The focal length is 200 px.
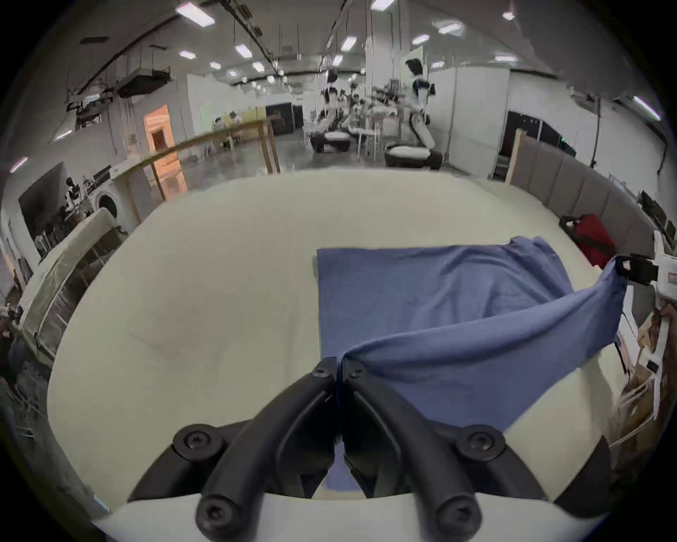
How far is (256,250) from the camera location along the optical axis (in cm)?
39.5

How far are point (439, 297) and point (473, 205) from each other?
20.01 inches

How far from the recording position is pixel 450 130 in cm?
233.9

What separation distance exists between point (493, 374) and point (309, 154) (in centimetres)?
386.4

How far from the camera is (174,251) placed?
416 mm

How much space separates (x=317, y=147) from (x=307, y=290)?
3480mm

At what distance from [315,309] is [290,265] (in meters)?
0.113

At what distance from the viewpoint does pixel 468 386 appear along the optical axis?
0.539ft

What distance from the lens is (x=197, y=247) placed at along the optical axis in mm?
418

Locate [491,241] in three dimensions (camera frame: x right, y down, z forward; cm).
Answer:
(39.0, -7.7, 41.4)

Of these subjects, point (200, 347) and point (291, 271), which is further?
point (291, 271)

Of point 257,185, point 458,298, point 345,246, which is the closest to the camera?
point 458,298

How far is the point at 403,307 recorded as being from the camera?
274 millimetres

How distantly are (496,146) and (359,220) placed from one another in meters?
2.709

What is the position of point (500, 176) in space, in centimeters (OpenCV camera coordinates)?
(300.2, -176.2, 265.2)

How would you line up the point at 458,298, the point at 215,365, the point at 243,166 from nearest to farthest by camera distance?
the point at 215,365
the point at 458,298
the point at 243,166

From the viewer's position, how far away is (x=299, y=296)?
0.991ft

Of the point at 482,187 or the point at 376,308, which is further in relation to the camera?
the point at 482,187

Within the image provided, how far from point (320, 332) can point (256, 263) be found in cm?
19.7

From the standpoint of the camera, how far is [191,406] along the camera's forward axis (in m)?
0.168

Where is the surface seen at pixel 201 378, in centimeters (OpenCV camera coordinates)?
(-18.0, 14.0, 19.9)

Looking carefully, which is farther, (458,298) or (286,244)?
(286,244)

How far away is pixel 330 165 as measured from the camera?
2543 millimetres
